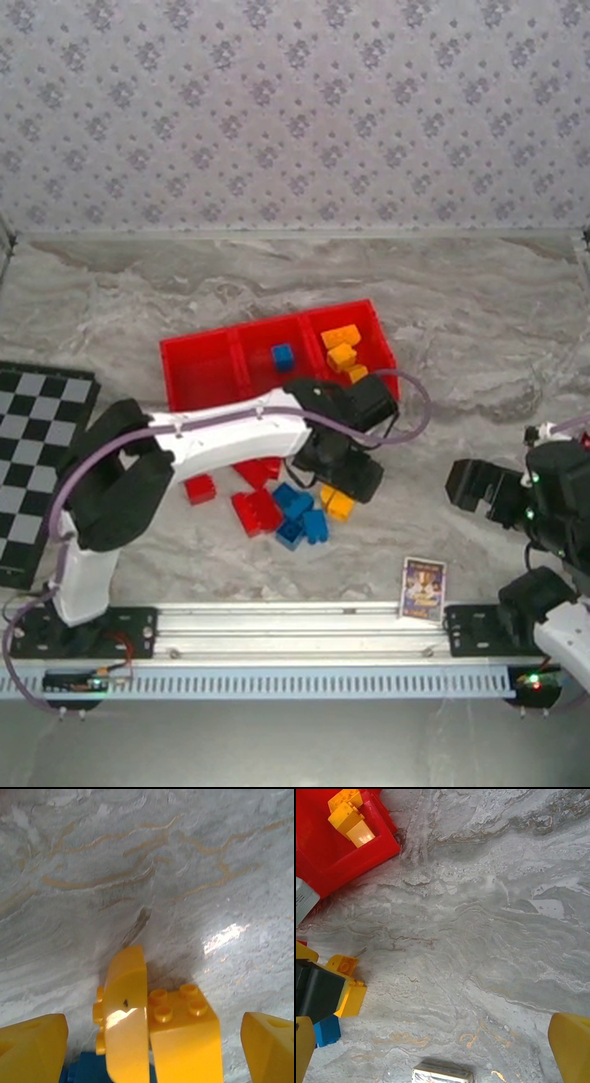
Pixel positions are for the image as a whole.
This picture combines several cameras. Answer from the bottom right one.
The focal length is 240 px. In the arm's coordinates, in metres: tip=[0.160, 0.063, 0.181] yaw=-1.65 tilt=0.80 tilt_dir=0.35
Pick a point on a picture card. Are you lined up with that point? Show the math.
Picture card: at (441, 1074)
Spot straight below the gripper: (498, 1009)
Offset right in the picture: about -0.058 m
Offset up in the picture: about -0.060 m
Picture right, in the arm's axes = (cos(yaw), sin(yaw)) = (cos(-1.65), sin(-1.65)) = (-0.079, -0.997)
Picture up, in the arm's axes = (-sin(yaw), cos(yaw)) = (0.997, -0.079)
Move = offset right * picture right + offset up * picture up = -0.058 * (-0.079, -0.997) + (-0.060) * (0.997, -0.079) = (-0.055, 0.063) m
New position = tip + move = (0.160, 0.063) + (-0.055, 0.063) = (0.105, 0.126) m
Distance to move = sqrt((-0.055)^2 + 0.063^2) = 0.084 m
Lined up (within 0.02 m)? 0.084 >= 0.02, so no
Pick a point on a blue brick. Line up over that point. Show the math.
Blue brick: at (327, 1031)
Spot straight below the gripper: (498, 1009)
Offset right in the picture: about -0.205 m
Offset up in the picture: about -0.023 m
Picture right, in the arm's axes = (cos(yaw), sin(yaw)) = (cos(-1.65), sin(-1.65)) = (-0.079, -0.997)
Picture up, in the arm's axes = (-sin(yaw), cos(yaw)) = (0.997, -0.079)
Move = offset right * picture right + offset up * picture up = -0.205 * (-0.079, -0.997) + (-0.023) * (0.997, -0.079) = (-0.007, 0.206) m
New position = tip + move = (0.160, 0.063) + (-0.007, 0.206) = (0.153, 0.269) m
Distance to move = sqrt((-0.007)^2 + 0.206^2) = 0.206 m
Already lined up (within 0.02 m)? 0.206 >= 0.02, so no
